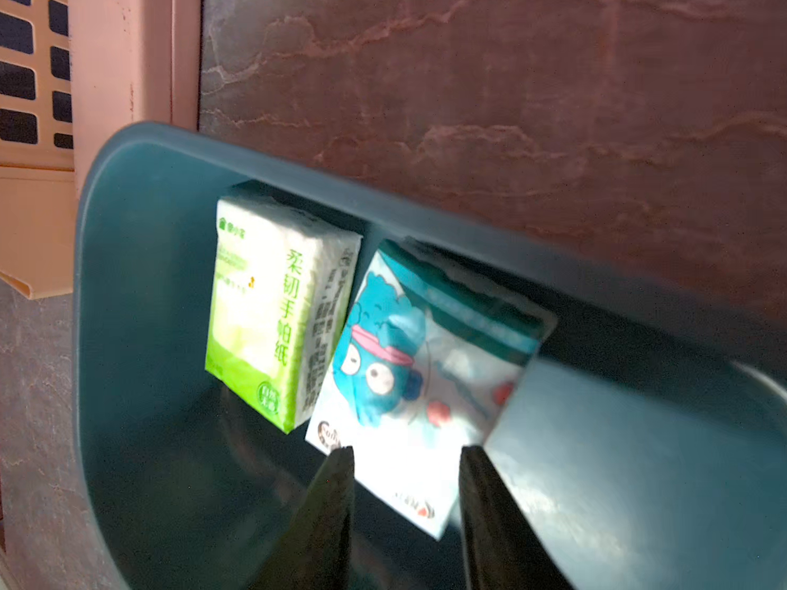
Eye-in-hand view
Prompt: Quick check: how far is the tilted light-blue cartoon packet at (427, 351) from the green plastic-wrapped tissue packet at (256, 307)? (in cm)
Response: Around 6.9 cm, point to point.

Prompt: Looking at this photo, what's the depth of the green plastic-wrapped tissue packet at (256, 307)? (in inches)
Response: Roughly 5.2 in.

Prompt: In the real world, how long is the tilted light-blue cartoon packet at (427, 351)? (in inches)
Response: About 2.9 in, I think.

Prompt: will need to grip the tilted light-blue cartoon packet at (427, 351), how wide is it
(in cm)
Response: Around 5.2 cm across.

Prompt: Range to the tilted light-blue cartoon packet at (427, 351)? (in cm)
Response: Estimated at 10.2 cm.

